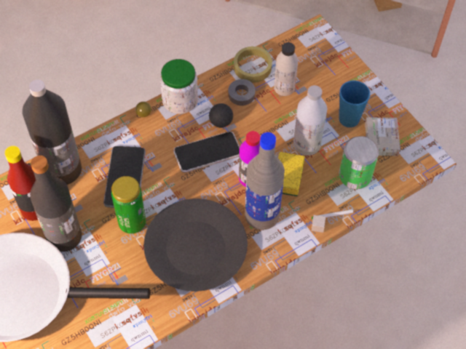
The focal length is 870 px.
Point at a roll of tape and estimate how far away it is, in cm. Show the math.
Pixel: (241, 98)
Opposite edges: (228, 92), (255, 92)
Size in the image = 255 - 228 = 27 px
Physical size ≈ 6.4 cm
Distance from the camera = focal length * physical size / size in the image = 870 * 6.4 / 27 = 206.2 cm
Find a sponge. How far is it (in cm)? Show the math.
Pixel: (291, 172)
Opposite edges: (285, 194), (292, 154)
Size in the image = sqrt((292 - 285)^2 + (194 - 154)^2) = 41 px
Physical size ≈ 9.4 cm
Distance from the camera = focal length * physical size / size in the image = 870 * 9.4 / 41 = 199.5 cm
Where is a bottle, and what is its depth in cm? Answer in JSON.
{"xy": [20, 182], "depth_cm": 176.3}
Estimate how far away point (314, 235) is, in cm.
187.9
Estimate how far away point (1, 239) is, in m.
1.826
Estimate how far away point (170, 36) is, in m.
3.120
